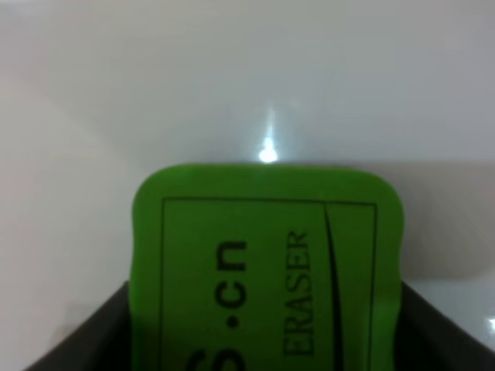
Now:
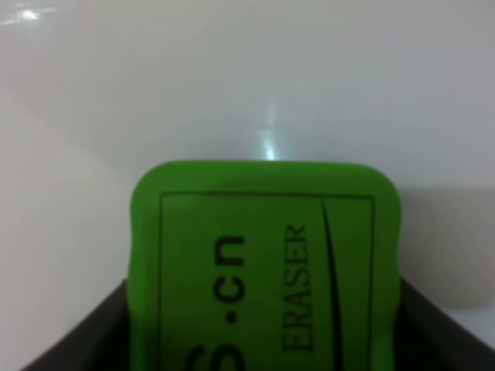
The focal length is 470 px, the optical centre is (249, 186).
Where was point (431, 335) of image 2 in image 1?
on the gripper
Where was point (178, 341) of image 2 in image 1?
moved
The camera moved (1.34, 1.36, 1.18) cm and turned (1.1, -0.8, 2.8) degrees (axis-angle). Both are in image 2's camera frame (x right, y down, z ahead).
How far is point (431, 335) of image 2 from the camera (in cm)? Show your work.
Match in image 1: it moves with the camera, so can't triangulate
Estimated depth ≈ 8.9 cm
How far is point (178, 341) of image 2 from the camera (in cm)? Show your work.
Match in image 1: it moved, so can't triangulate
Estimated depth ≈ 9.5 cm
